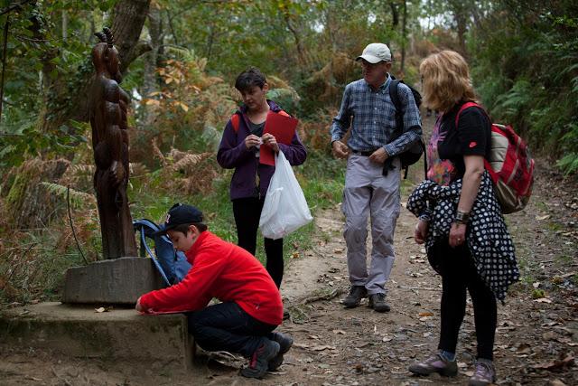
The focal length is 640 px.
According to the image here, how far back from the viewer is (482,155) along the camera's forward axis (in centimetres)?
378

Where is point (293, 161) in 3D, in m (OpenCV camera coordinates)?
(0.03, -0.27, 5.38)

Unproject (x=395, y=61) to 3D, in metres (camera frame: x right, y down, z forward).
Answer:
(3.24, -4.02, 19.53)

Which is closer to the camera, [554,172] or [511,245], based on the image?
[511,245]

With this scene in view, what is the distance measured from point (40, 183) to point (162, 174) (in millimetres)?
2101

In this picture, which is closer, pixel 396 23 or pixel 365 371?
pixel 365 371

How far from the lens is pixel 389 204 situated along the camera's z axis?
5.76 metres

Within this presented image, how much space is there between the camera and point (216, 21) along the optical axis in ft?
48.3

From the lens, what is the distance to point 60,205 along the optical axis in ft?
25.5

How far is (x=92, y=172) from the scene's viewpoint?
7945mm

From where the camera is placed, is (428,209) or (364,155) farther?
(364,155)

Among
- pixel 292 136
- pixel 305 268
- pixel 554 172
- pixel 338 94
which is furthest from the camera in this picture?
pixel 338 94

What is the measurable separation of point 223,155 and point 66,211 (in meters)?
3.25

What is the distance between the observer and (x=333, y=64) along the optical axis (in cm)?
1503

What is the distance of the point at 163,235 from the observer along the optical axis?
4430 mm

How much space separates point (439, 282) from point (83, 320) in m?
4.06

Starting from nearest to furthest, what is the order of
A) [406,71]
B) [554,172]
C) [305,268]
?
[305,268]
[554,172]
[406,71]

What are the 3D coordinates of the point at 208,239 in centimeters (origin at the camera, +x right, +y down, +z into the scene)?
(-52, 30, 412)

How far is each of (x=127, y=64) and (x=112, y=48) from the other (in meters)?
3.25

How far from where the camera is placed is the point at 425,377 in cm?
419

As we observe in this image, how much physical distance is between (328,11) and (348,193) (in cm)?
1151

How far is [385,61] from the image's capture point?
5578 mm

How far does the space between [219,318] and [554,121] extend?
10.2 meters
